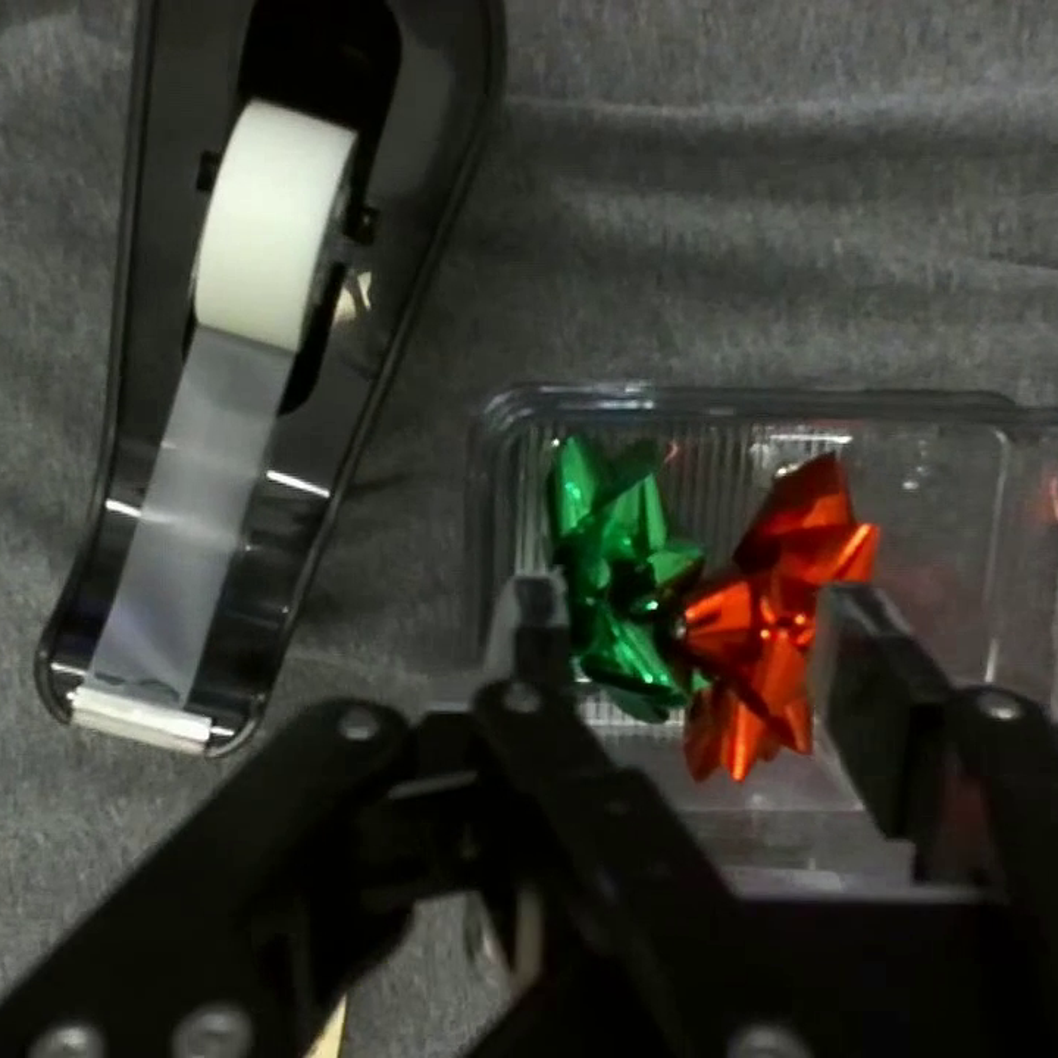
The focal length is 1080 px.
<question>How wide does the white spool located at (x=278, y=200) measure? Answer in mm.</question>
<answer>Looks like 21 mm.</answer>
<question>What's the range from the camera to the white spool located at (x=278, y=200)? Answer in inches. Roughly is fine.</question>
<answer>The white spool located at (x=278, y=200) sits about 7 in away.</answer>
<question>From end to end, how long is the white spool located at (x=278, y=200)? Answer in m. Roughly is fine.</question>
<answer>close to 0.04 m</answer>
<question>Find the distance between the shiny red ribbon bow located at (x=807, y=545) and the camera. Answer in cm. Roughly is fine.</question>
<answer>About 20 cm.</answer>
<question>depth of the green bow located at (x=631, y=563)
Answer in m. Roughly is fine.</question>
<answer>It's about 0.19 m away.</answer>
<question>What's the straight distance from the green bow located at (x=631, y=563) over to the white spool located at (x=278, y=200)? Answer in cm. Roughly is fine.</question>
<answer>About 9 cm.</answer>
